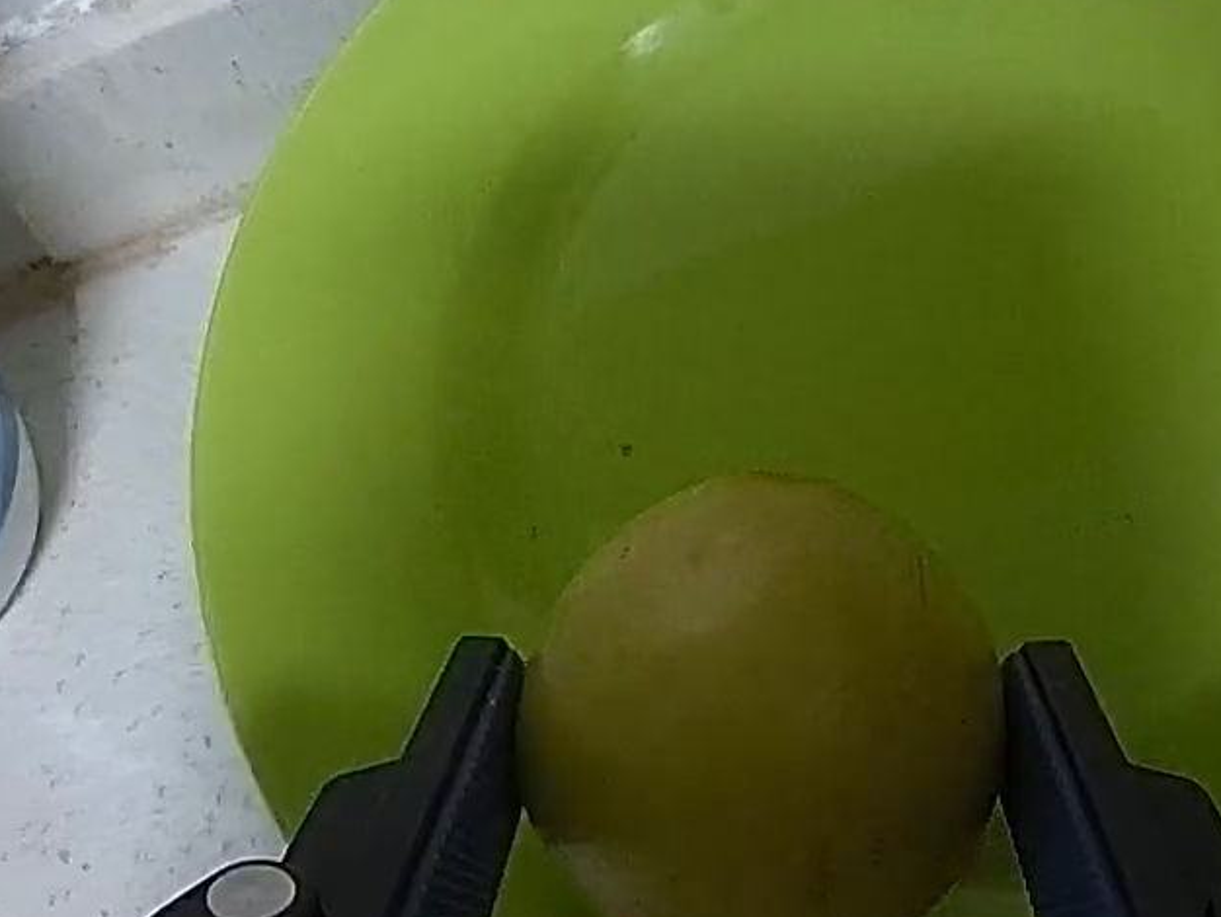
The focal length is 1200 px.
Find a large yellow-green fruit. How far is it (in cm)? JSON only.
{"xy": [767, 720], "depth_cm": 9.6}
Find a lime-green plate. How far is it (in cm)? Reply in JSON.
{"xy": [777, 135], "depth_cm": 18.8}
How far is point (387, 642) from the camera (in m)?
0.142
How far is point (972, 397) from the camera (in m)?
0.170
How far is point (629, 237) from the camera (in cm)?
18.0
